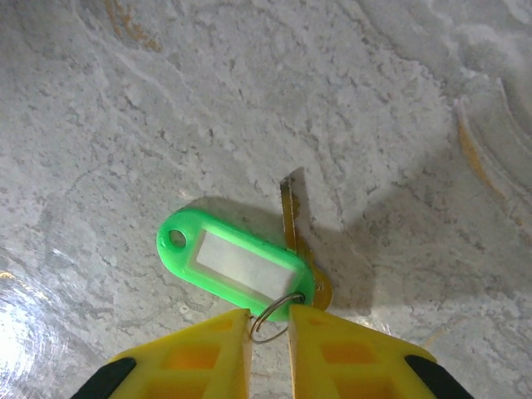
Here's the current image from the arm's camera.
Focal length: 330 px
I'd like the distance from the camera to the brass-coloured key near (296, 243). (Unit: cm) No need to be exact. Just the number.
9
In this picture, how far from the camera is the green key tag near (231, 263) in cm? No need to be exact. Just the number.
9
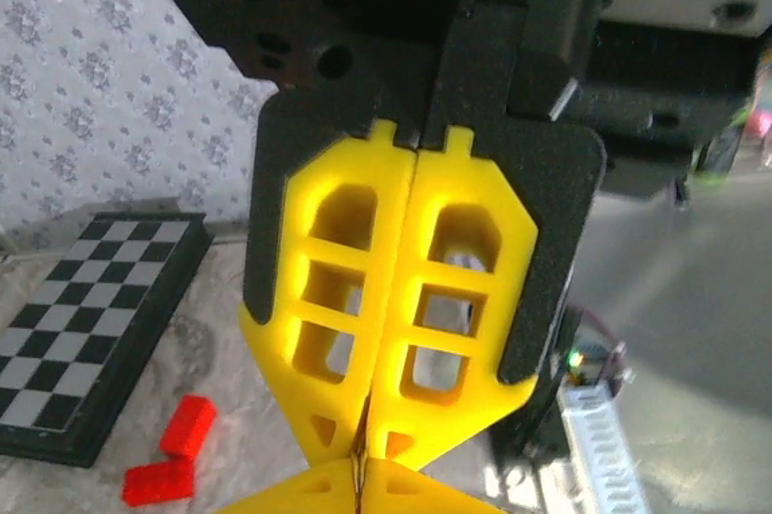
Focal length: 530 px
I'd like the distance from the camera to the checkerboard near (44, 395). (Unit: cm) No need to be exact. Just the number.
55
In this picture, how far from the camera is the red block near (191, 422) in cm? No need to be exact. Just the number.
52
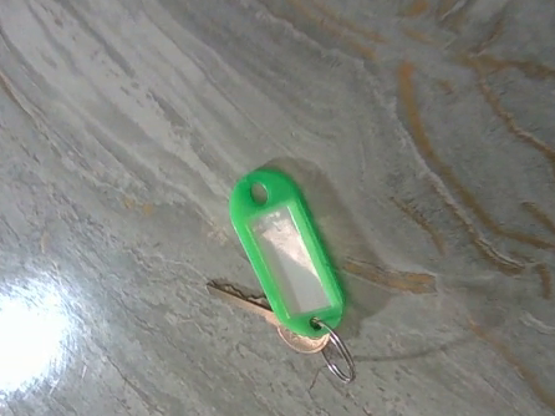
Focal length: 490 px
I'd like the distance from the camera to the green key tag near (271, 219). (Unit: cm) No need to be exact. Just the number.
13
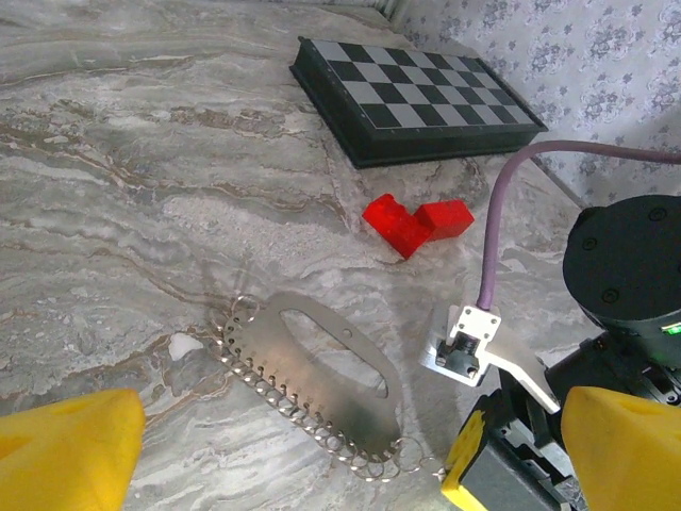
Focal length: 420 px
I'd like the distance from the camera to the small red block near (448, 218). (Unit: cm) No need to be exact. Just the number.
42
